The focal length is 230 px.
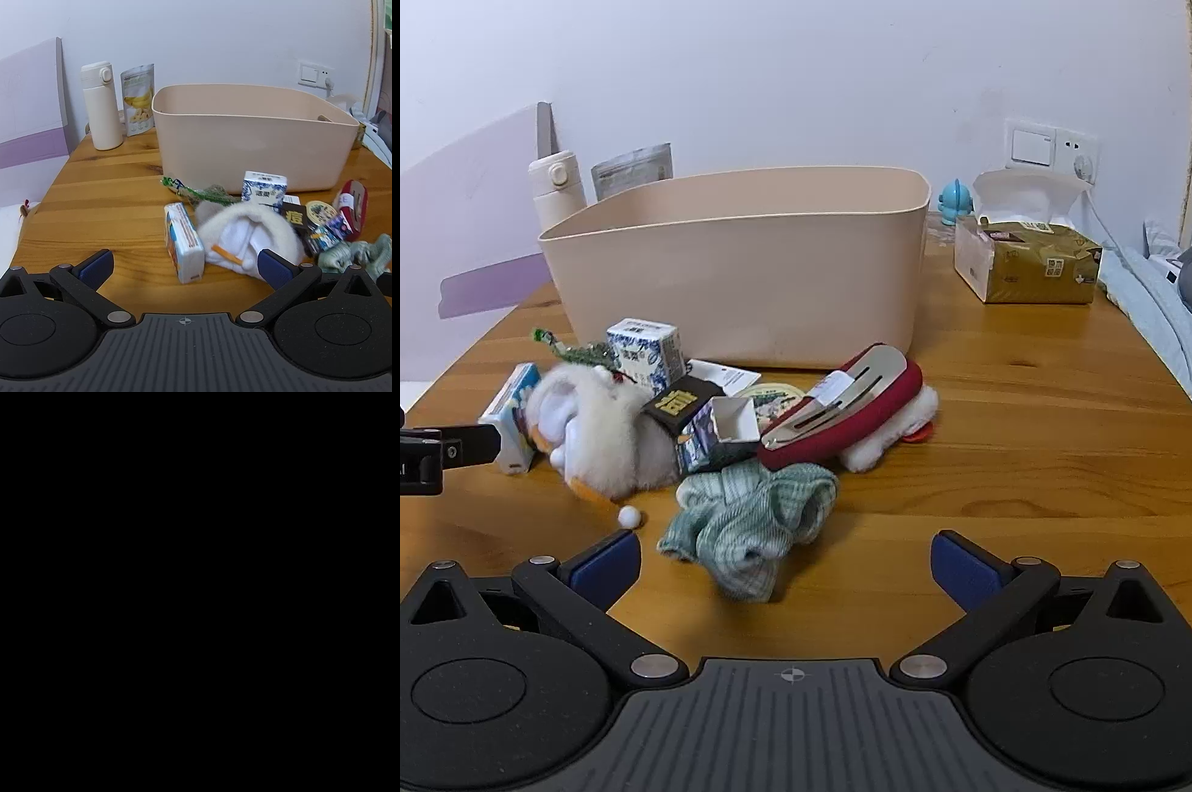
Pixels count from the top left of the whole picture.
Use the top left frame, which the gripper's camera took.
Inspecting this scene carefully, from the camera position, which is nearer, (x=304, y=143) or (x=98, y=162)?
(x=304, y=143)

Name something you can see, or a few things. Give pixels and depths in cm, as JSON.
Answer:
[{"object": "blue-orange box", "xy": [183, 244], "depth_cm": 18.7}, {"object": "wooden table", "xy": [102, 205], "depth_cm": 30.0}, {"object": "banana snack pouch", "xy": [138, 100], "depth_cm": 45.9}, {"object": "white thermos", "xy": [101, 105], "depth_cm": 37.9}, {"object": "blue-white carton", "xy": [263, 187], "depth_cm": 23.1}, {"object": "beige plastic bin", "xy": [253, 135], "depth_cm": 24.2}]

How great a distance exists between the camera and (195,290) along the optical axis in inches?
7.92

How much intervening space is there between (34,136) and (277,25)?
0.875m

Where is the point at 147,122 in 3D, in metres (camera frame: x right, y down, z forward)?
(-0.113, -0.174, 0.503)

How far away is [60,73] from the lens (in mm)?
521

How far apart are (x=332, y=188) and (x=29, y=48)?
0.875m

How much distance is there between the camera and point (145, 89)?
0.462 metres

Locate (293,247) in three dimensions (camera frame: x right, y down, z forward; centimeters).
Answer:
(9.0, 4.7, 19.1)

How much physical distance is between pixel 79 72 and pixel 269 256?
0.742 m

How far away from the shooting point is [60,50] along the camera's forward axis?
1.618 feet

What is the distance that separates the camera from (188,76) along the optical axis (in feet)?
2.111

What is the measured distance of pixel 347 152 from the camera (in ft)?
0.885

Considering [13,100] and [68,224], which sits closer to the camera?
[68,224]

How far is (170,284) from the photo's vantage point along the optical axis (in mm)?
207

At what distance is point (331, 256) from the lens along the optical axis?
7.76 inches

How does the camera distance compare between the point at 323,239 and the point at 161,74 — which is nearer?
the point at 323,239

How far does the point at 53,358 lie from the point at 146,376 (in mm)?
24
